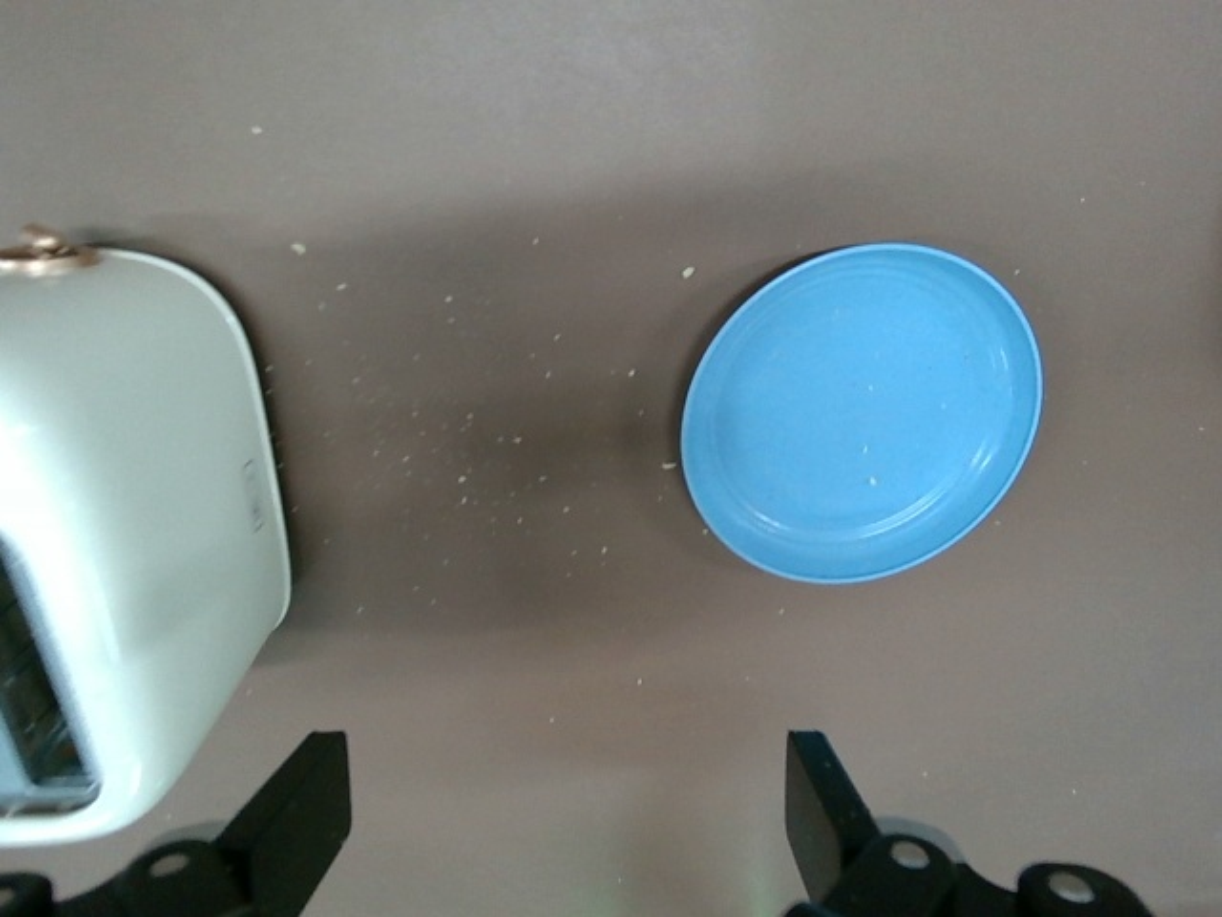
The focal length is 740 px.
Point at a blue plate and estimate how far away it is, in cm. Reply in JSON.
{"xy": [863, 409], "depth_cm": 41.9}
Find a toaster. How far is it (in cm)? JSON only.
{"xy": [142, 520], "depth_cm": 29.1}
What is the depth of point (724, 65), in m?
0.345
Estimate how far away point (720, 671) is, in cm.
50.3
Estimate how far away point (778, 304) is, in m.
0.386
